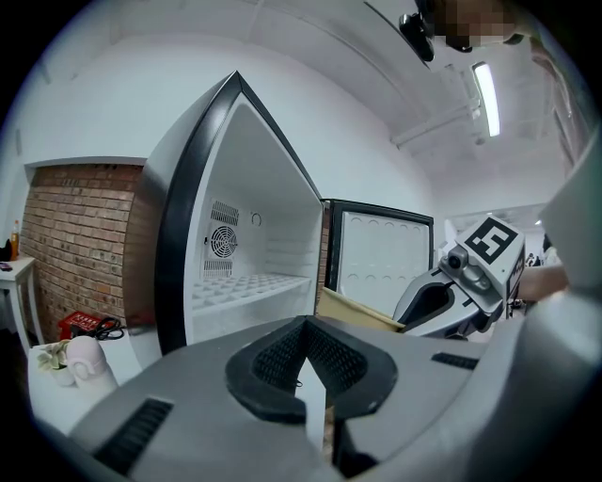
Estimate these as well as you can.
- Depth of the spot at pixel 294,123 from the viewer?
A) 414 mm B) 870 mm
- B
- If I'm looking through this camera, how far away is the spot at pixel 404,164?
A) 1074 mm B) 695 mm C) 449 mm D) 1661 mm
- D
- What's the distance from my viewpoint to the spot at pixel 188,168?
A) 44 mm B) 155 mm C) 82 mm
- C
